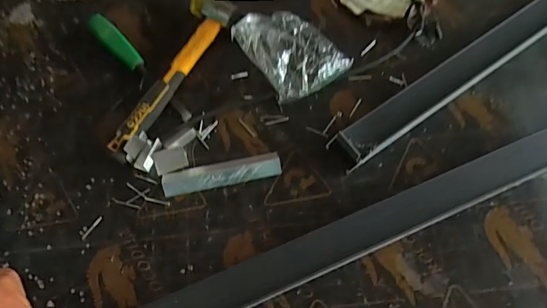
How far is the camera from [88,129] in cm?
59.5

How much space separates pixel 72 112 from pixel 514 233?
62.7 cm

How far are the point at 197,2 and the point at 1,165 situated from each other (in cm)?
37.2

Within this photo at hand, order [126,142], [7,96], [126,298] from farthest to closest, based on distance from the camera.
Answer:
[7,96], [126,142], [126,298]

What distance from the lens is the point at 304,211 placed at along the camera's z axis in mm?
541

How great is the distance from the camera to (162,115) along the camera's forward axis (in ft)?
1.931

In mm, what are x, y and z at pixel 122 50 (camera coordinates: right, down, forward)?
(-228, -156, 622)

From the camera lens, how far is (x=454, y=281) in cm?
50.6

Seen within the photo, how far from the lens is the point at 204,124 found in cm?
59.1

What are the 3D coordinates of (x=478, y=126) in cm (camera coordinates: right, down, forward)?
(28.9, -3.9, 59.0)

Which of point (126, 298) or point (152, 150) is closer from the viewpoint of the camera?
point (126, 298)

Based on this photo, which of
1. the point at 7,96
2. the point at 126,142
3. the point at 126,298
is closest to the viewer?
the point at 126,298

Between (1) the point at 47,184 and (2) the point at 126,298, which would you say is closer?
(2) the point at 126,298

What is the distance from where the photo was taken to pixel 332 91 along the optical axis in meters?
0.616

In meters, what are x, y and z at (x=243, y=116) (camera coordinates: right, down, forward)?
(-0.044, -0.054, 0.598)

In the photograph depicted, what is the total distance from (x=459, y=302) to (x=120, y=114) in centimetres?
52.0

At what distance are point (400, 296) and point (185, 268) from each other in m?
0.263

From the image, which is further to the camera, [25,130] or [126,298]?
[25,130]

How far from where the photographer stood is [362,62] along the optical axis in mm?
637

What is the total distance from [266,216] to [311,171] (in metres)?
0.089

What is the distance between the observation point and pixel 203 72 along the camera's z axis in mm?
626

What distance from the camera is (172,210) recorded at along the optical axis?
1.767ft

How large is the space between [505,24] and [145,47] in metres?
0.570
